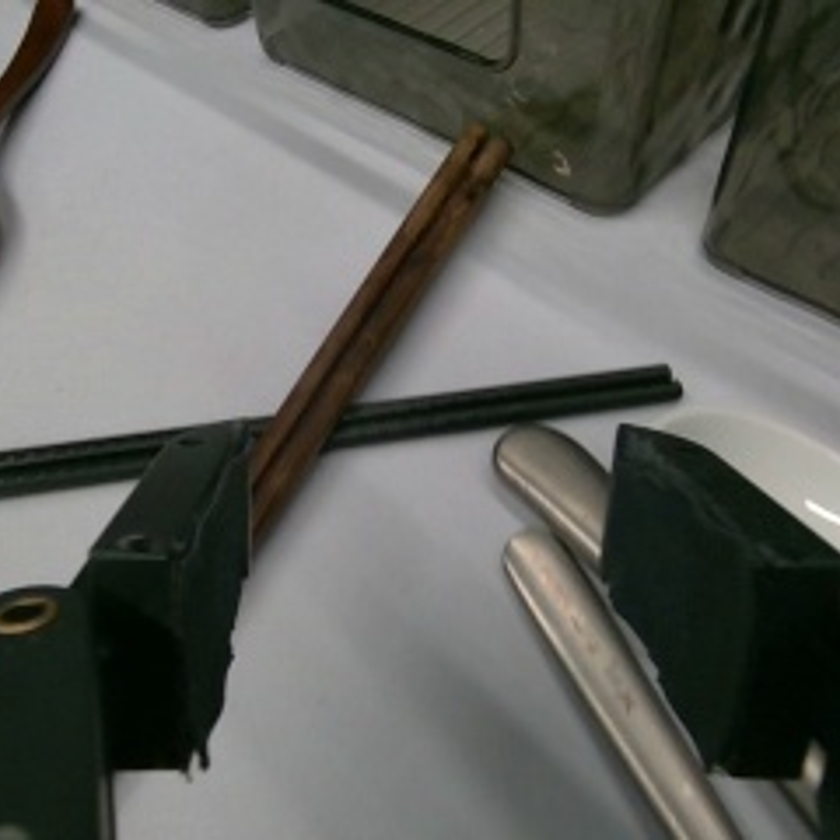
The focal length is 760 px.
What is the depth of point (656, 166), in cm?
19.6
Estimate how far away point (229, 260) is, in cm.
21.1
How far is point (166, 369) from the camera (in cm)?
19.2
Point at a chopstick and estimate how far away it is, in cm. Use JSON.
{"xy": [442, 211], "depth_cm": 19.7}
